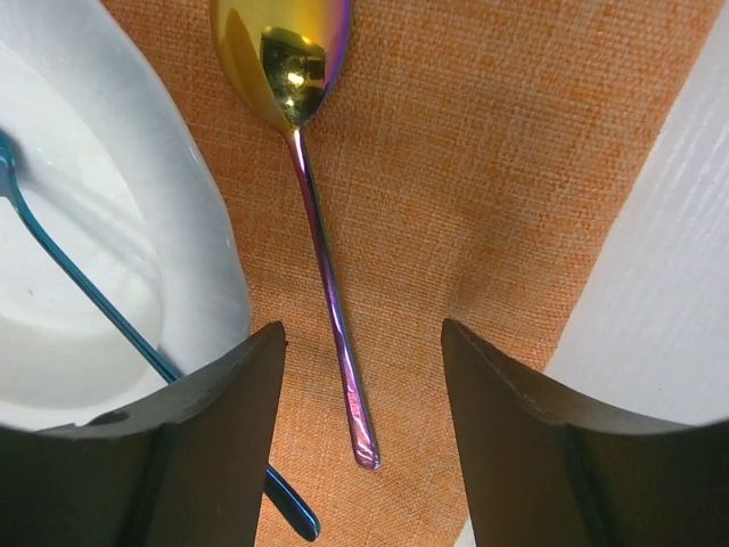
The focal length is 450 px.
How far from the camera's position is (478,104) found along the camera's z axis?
12.2 centimetres

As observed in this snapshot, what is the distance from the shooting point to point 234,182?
15.0 cm

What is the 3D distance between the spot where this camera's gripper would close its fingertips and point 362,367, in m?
0.032

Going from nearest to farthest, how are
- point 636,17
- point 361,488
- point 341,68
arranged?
point 636,17
point 341,68
point 361,488

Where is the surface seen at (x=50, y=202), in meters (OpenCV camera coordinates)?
(-0.113, -0.028, 0.158)

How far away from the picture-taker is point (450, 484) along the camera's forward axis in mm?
195

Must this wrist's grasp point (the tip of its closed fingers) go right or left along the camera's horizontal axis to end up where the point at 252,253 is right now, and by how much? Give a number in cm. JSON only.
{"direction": "left", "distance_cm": 4.0}

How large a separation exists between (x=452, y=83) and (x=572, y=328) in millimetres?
92

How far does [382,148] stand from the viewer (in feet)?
0.445

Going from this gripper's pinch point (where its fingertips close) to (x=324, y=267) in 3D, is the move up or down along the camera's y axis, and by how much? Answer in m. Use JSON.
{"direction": "up", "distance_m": 0.022}

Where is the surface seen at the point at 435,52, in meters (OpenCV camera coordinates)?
(0.019, -0.061, 0.119)

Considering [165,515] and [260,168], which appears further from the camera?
[260,168]

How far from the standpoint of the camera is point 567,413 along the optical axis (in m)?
0.075

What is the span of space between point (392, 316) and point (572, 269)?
62mm

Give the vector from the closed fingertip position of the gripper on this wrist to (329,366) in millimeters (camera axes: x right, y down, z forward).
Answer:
(-13, 17, 30)

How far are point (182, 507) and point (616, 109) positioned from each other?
0.132 m

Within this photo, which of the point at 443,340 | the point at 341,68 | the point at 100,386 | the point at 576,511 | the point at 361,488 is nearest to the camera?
the point at 576,511

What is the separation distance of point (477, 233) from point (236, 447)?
3.65 inches

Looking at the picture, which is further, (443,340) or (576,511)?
(443,340)

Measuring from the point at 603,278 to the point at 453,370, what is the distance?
0.059 metres

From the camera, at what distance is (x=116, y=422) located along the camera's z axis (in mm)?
69

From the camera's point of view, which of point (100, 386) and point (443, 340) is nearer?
point (443, 340)

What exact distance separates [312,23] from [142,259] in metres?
0.102

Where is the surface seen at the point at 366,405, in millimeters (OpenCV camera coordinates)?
(0, 52, 185)

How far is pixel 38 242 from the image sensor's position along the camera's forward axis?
16.6 centimetres

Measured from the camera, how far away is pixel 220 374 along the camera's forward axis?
0.097 meters

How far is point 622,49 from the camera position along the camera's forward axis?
0.358ft
